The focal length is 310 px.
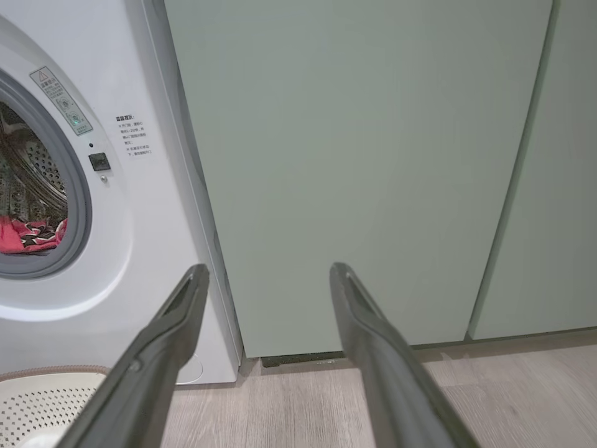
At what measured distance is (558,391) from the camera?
586 millimetres

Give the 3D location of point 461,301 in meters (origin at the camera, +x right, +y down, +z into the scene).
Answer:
(0.286, 0.138, 0.555)

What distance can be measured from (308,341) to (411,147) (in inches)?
14.86

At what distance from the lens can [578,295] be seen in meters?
0.570

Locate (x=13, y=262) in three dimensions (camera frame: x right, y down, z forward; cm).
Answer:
(-49.5, 6.4, 47.1)

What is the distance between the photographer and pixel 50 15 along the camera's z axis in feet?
0.992

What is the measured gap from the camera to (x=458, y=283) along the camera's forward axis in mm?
535

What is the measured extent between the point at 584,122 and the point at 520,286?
0.270 m

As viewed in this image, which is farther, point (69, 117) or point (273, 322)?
point (273, 322)

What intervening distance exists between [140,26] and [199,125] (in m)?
0.116

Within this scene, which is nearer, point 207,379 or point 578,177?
point 578,177

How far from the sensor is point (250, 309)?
0.523m

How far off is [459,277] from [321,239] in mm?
249

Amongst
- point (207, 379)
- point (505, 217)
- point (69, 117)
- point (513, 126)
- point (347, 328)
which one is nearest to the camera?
point (347, 328)

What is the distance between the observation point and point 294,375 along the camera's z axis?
2.122 feet

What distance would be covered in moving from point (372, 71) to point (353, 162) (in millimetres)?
106

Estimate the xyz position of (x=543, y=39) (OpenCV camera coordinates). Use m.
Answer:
(0.280, -0.211, 0.378)

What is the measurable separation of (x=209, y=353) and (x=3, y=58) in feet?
1.745

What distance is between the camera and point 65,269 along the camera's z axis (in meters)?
0.470

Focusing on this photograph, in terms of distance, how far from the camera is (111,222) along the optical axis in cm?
43.5

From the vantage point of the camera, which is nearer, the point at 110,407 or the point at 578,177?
the point at 110,407

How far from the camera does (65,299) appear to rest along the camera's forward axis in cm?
49.1

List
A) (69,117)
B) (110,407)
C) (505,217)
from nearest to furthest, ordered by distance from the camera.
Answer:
(110,407) → (69,117) → (505,217)
